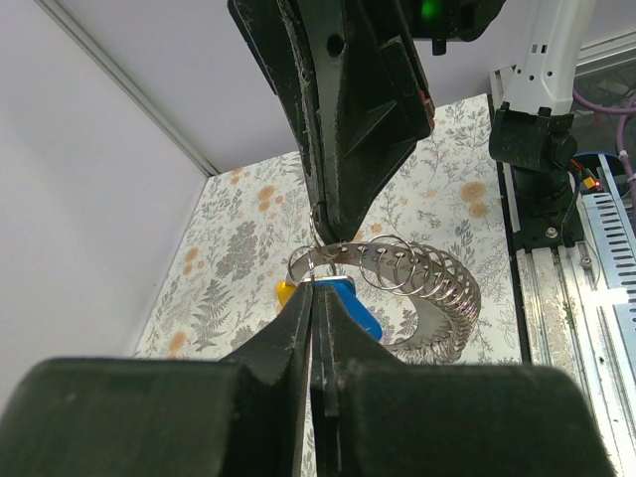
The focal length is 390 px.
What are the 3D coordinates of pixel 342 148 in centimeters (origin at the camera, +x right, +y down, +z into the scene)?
(0.9, -3.9, 15.9)

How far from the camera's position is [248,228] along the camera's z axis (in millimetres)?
834

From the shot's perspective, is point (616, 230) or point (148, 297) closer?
point (616, 230)

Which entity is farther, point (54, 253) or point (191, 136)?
point (191, 136)

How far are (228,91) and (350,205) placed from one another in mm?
816

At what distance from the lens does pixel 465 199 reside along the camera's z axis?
1.992 feet

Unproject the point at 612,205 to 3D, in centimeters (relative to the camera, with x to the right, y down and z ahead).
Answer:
(37.6, -5.0, 49.1)

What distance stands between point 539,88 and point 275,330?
0.46m

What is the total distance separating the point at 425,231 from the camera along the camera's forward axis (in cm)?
60.9

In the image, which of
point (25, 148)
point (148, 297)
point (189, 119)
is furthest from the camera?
point (189, 119)

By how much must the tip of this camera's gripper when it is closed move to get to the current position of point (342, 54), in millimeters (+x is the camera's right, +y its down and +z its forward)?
(13, -96, 8)

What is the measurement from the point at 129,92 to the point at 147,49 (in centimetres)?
12.2

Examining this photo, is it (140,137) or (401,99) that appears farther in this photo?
(140,137)

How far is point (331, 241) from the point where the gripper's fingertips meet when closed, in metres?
0.02

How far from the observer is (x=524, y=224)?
524mm

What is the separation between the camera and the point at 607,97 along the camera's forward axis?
2.003 ft

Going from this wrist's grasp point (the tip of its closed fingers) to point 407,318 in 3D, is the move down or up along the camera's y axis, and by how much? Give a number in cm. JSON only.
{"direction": "down", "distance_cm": 8.5}

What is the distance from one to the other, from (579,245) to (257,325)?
19.29 inches

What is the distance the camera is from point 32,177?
686 millimetres

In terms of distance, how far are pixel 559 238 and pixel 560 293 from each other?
2.88 inches

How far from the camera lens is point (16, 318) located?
2.080 ft

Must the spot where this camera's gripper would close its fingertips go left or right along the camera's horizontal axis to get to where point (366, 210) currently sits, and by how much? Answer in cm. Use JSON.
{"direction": "right", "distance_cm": 2.4}

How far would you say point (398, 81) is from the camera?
18.5 cm

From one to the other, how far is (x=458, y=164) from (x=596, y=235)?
0.24 meters

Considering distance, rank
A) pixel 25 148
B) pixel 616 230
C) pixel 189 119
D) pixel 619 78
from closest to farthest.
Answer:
pixel 616 230, pixel 619 78, pixel 25 148, pixel 189 119

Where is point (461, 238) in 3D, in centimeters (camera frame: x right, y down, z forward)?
(20.8, -0.7, 57.0)

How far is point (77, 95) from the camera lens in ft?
2.56
